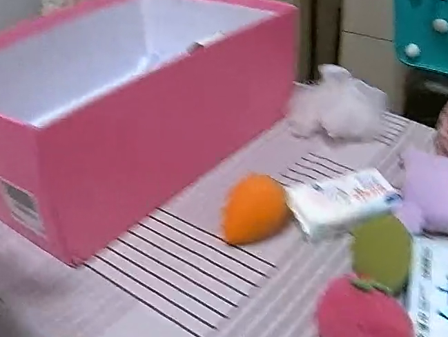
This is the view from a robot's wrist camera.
Horizontally in the photo, is the path from the green plush located at (382, 240) to the plush toy located at (256, 212) to the right or to the left?
=> Left.
I'm trying to figure out the layout here. Is the purple plush located at (444, 199) on the left or the right of the plush toy located at (256, 212) in the photo?
=> Right.
Given a 0.02 m finger opening, is the plush toy located at (256, 212) narrow enough? Reply YES or NO.
=> NO.
